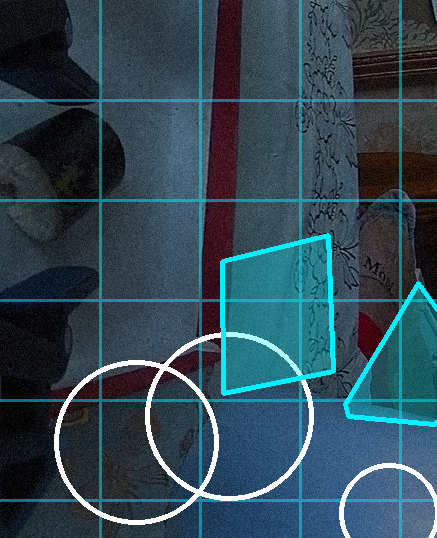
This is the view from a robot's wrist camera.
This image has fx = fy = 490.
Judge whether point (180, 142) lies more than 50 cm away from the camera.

no

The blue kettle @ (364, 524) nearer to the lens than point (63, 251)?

no

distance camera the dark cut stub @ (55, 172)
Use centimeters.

The depth is 13.7 cm.

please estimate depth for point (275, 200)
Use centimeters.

That's 33.0 cm.

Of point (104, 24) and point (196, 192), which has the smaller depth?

Point (104, 24), I think.

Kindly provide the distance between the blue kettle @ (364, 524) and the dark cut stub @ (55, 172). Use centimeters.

21.7 cm or so.

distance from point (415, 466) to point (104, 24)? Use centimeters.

~26.0 cm

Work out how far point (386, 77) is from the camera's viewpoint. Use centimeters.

Somewhere near 90.6 cm.

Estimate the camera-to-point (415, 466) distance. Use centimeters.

The depth is 23.0 cm.

